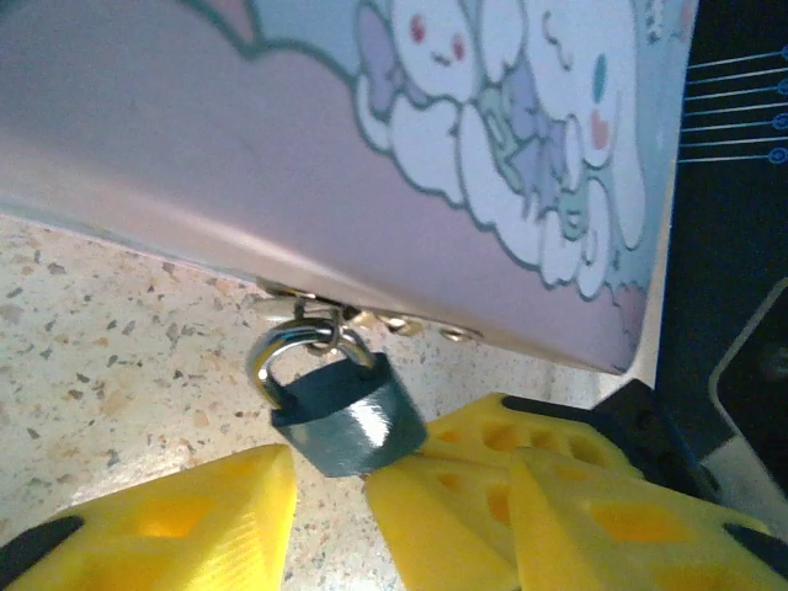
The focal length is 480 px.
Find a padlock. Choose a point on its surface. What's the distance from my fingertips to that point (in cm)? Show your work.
Where the fingertips would meet: at (400, 471), depth ~ 9.3 cm
Padlock: at (349, 413), depth ~ 8.5 cm
Ahead = object depth - fingertip depth = 8.5 - 9.3 = -0.8 cm
Right of the fingertips ~ -0.9 cm
Down from the fingertips ~ -1.3 cm
Total distance = sqrt(ahead**2 + right**2 + down**2) = sqrt((-0.8)**2 + (-0.9)**2 + (-1.3)**2) = 1.8 cm
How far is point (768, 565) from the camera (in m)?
0.055
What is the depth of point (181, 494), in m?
0.071
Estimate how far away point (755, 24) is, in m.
0.535
